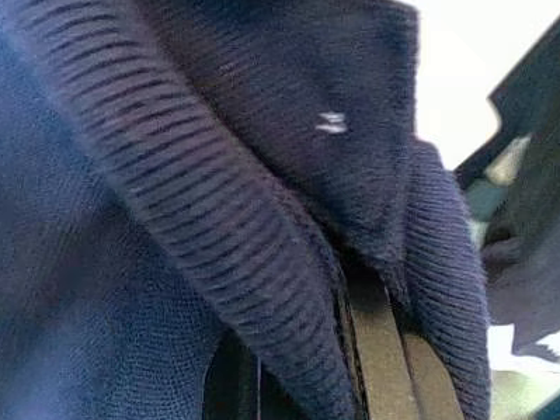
**Question:** How much distance separates the camera from the spot at pixel (295, 401)? Tell me briefly.
**Answer:** The camera is 6.7 centimeters from the spot at pixel (295, 401).

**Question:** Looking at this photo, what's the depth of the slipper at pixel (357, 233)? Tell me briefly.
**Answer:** I can't spot any slipper.

**Question:** Give the depth of the spot at pixel (156, 107) relative to the camera. Tell me briefly.
**Answer:** Estimated at 6.3 centimeters.

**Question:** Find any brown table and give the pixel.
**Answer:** The camera can't see the brown table from here.

**Question:** Do you have the ribbed cloth in sight? Write 1 for yes and 0 for no.
**Answer:** 1

